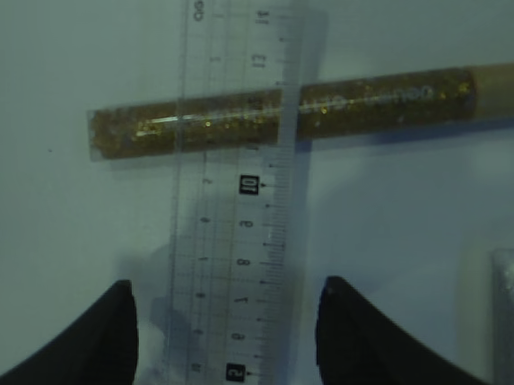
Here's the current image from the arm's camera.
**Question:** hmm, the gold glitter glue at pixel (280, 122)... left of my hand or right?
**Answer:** right

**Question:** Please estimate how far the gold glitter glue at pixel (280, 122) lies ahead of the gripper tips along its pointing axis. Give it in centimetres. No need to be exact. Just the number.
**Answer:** 1

